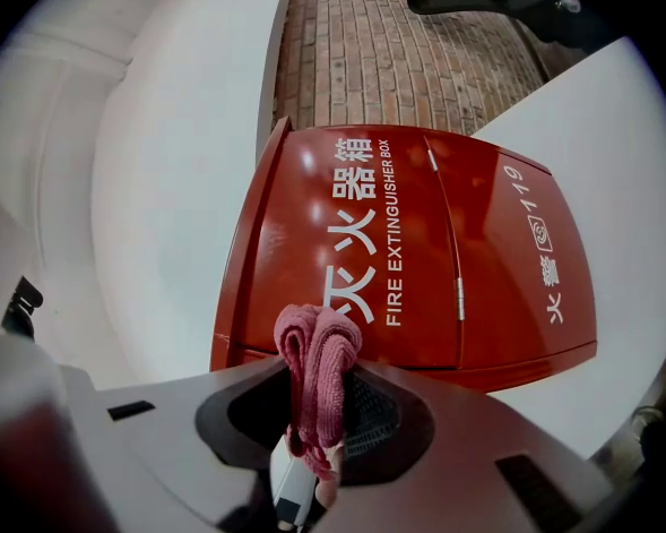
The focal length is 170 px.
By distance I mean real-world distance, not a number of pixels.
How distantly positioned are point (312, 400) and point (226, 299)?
111mm

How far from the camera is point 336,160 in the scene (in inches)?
7.19

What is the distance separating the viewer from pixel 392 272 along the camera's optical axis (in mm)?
141

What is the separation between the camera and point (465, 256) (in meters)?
0.141

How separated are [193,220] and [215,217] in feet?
0.334

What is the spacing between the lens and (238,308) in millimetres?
136

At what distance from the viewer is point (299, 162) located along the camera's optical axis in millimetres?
186

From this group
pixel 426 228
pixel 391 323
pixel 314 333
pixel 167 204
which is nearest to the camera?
pixel 314 333

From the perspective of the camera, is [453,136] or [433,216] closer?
[433,216]

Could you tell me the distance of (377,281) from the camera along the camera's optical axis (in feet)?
0.457

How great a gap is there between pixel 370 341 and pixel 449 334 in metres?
0.068

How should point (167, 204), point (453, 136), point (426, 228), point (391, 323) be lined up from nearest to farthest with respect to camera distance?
point (391, 323) < point (426, 228) < point (453, 136) < point (167, 204)

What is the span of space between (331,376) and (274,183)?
19.5 centimetres

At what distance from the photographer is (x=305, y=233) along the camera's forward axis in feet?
0.513

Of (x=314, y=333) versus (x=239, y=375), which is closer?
(x=239, y=375)

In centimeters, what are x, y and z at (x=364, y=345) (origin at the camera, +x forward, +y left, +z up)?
(12.5, -2.5, -6.2)

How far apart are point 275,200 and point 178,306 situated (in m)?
0.755

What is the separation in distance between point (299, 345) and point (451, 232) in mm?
167

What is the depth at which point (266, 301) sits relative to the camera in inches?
5.54

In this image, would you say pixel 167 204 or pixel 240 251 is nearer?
pixel 240 251

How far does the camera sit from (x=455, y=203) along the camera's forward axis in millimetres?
159

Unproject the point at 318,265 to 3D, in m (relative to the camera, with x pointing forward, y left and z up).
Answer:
(0.147, 0.013, 0.001)

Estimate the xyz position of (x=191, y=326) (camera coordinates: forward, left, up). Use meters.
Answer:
(0.573, 0.608, -0.259)
